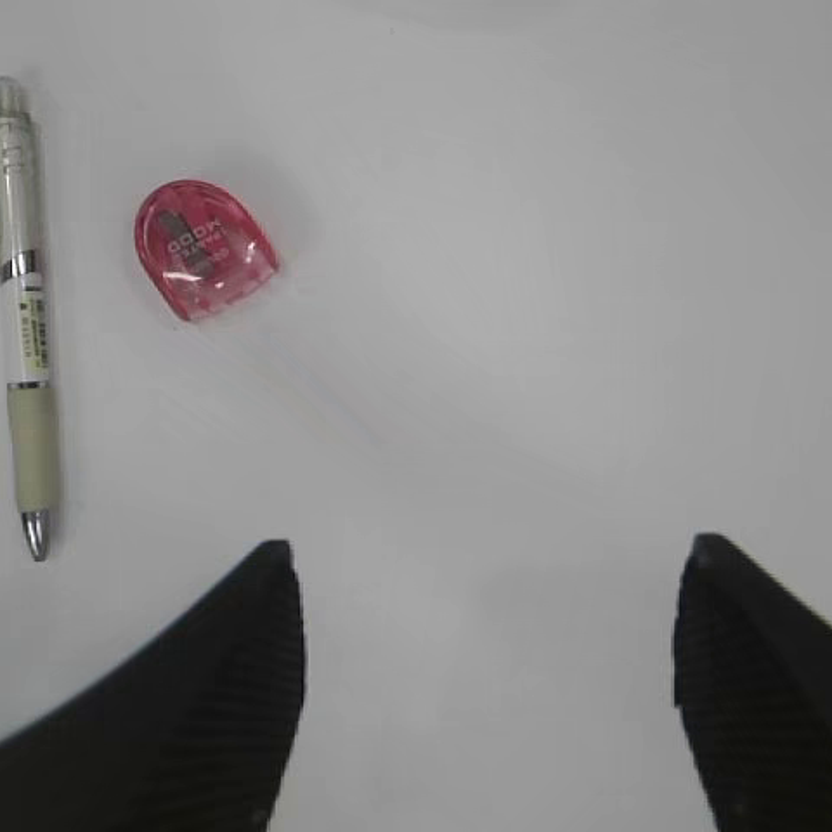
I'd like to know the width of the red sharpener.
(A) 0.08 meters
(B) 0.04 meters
(B)

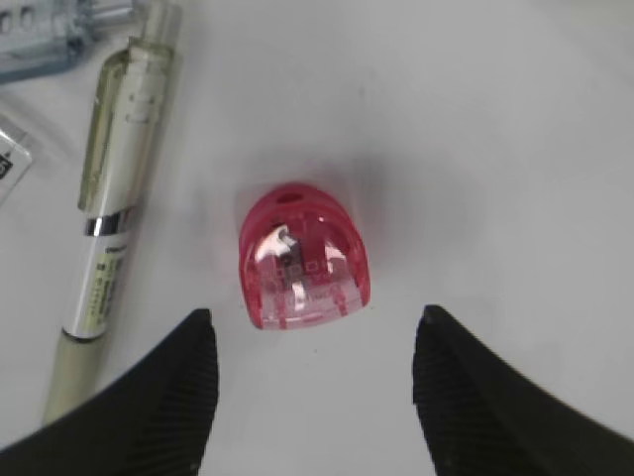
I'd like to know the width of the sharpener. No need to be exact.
0.03 meters.

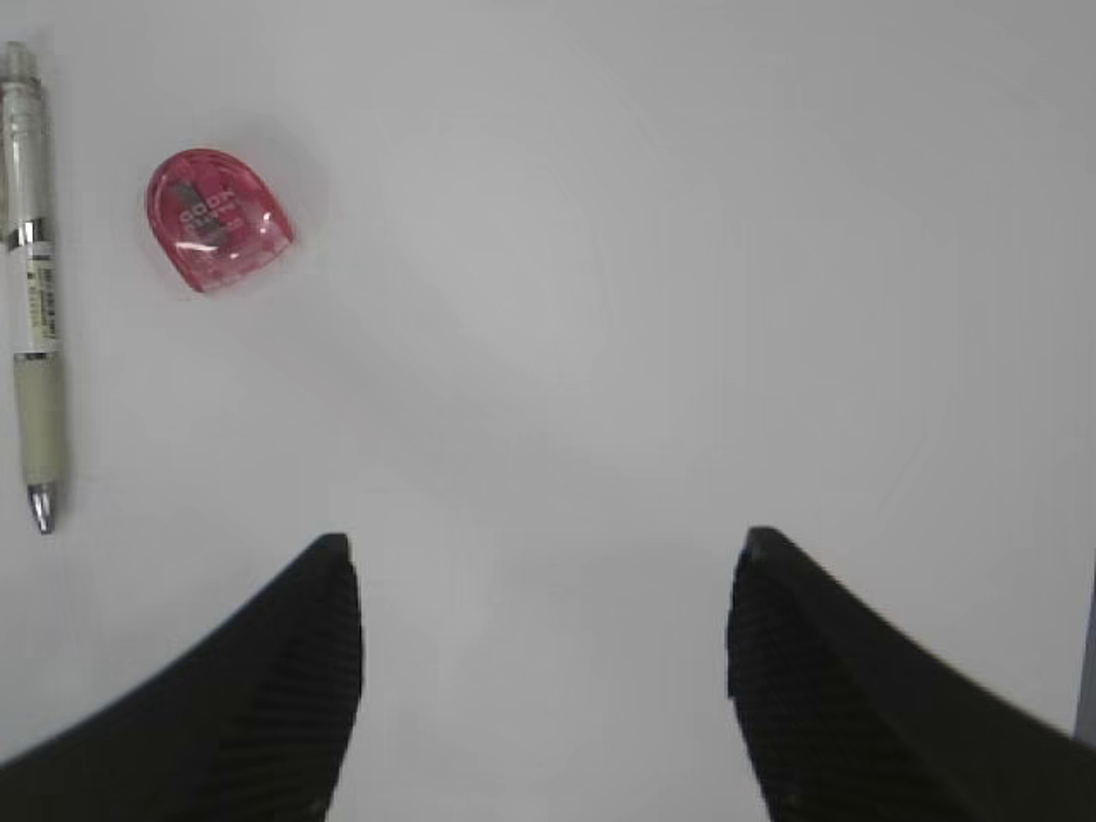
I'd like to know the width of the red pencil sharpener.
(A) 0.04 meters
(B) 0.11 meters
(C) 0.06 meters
(A)

